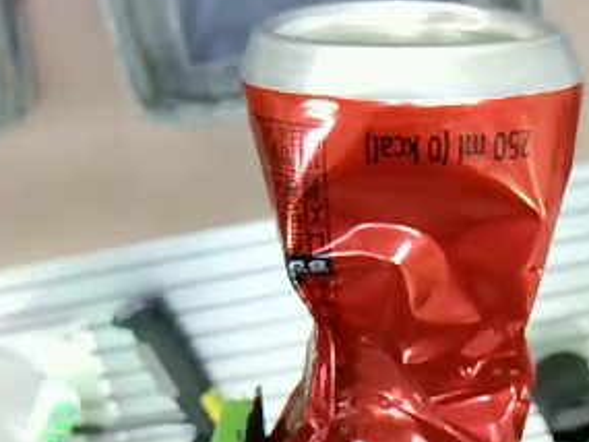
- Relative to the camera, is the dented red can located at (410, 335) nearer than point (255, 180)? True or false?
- true
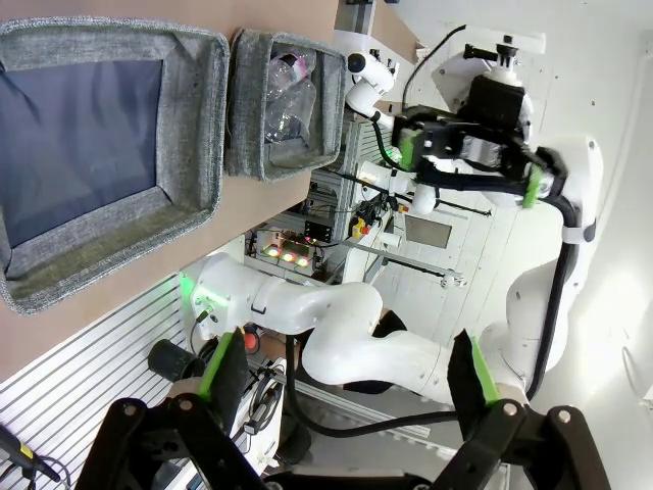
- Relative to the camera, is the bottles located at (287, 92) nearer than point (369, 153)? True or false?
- true
